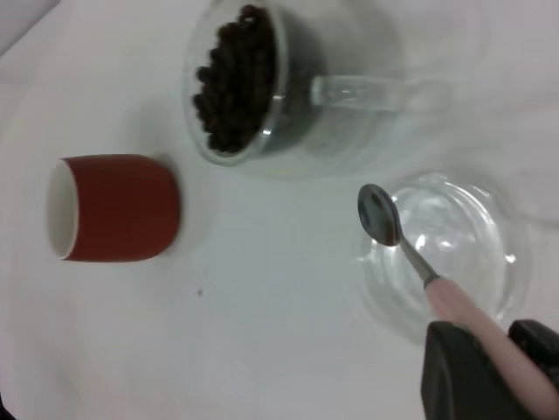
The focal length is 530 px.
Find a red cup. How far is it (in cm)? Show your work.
Pixel: (113, 205)
Edges: (47, 208), (180, 208)
Size in pixels = 180 - 47 = 133 px
Physical size ≈ 11.1 cm
Distance = focal length × physical size / size in pixels = 530 × 11.1 / 133 = 44.2 cm
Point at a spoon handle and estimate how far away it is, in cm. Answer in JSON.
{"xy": [522, 387], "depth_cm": 11.5}
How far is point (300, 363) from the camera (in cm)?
35.1
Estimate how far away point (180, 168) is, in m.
0.459
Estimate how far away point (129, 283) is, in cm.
54.2
